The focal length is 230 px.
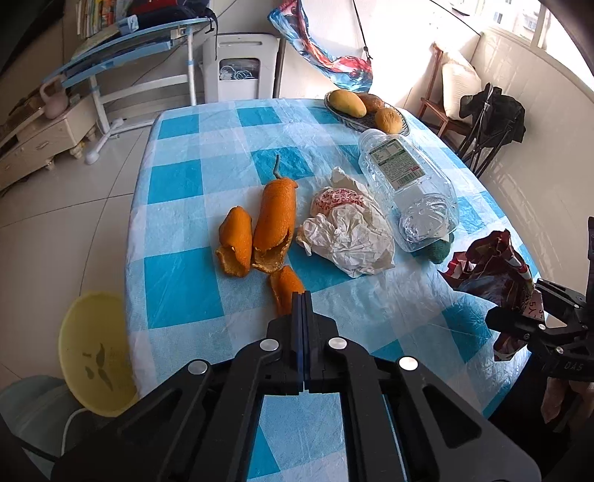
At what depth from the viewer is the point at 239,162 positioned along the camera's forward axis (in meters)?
0.22

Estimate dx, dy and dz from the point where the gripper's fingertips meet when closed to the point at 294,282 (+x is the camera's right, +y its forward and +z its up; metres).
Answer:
(0.000, 0.019, 0.008)

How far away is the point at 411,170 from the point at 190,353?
21.0cm

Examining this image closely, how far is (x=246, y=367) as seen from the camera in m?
0.07

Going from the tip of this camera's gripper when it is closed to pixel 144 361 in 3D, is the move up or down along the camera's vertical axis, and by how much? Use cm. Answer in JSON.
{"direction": "down", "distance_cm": 4.3}

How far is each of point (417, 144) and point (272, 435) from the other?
1.347ft

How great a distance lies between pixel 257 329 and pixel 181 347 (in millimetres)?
52

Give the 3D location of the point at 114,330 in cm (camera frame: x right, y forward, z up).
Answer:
(-38.6, 34.6, -19.1)

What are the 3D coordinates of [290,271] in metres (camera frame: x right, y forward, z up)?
(-0.003, 0.155, -0.021)

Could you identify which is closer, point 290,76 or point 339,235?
point 339,235

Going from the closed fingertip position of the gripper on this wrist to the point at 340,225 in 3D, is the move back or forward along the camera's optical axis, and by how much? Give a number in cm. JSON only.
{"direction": "forward", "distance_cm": 2.7}

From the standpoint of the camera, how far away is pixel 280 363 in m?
0.07

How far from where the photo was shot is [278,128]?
0.885ft

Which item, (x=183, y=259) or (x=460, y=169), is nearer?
(x=183, y=259)

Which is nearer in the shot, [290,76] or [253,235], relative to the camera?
[253,235]

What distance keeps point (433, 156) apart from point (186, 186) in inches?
14.06

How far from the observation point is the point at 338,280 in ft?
0.54

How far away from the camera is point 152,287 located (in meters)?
0.14

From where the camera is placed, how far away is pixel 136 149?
853 mm

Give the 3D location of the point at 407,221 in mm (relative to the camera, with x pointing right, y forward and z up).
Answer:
(84, 157, 15)

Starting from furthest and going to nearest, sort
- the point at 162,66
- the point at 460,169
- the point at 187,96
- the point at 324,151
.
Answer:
the point at 187,96
the point at 162,66
the point at 460,169
the point at 324,151

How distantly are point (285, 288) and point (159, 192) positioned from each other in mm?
148

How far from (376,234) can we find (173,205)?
0.17 meters

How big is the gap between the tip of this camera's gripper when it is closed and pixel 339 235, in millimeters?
54

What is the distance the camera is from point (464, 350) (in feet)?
0.46

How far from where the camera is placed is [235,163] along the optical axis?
22.2 cm

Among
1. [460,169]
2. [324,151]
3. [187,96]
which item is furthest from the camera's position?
[187,96]
